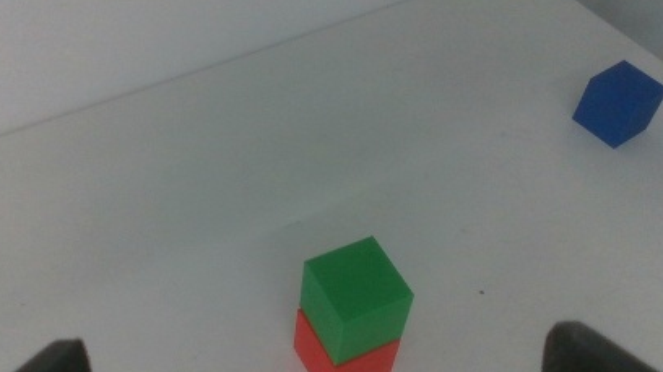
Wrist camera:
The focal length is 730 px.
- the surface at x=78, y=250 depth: 58.9 cm
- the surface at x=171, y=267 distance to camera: 58.5 cm
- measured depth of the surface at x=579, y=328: 11.4 cm
